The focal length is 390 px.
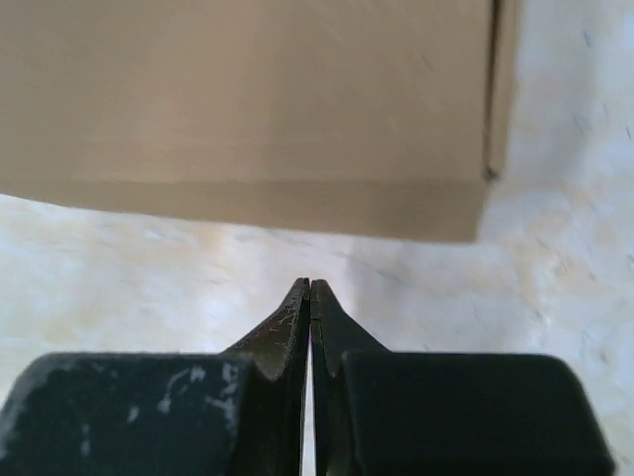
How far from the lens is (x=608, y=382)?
162 mm

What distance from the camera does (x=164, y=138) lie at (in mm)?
147

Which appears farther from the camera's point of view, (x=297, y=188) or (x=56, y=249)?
(x=56, y=249)

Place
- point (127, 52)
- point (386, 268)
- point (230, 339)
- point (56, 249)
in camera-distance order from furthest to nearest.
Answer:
point (56, 249), point (230, 339), point (386, 268), point (127, 52)

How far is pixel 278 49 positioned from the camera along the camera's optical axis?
13.1 centimetres

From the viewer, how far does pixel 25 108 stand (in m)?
0.165

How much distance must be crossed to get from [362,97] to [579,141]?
0.340ft

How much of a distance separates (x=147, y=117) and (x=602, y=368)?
0.700 ft

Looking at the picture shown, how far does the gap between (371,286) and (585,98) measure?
12.2 cm

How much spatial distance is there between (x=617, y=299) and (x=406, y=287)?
87mm

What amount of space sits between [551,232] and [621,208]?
0.091ft

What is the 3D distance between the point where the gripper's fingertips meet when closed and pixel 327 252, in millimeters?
50

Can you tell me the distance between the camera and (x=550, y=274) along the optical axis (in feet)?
0.549

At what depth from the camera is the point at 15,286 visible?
0.260 m

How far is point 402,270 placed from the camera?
0.609 feet

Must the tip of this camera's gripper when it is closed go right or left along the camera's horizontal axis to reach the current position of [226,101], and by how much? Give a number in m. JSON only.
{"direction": "left", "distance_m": 0.029}

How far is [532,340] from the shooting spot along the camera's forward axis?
17.0cm

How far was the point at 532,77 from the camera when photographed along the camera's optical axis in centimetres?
16.6

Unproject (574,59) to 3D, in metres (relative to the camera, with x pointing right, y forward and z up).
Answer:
(0.108, 0.161, 0.076)

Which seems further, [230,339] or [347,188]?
[230,339]

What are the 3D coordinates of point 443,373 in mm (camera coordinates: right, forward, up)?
(11, 34, -12)

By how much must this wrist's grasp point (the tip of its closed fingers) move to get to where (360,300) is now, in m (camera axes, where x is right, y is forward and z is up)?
(0.025, 0.043, -0.009)

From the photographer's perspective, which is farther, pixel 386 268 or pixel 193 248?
pixel 193 248

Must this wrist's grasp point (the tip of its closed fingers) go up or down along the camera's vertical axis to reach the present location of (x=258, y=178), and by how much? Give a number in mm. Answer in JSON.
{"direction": "up", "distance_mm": 42}

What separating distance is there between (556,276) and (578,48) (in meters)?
0.096

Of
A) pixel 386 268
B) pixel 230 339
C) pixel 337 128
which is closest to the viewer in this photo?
pixel 337 128

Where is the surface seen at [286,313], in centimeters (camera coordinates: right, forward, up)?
(-0.8, 10.7, -2.0)
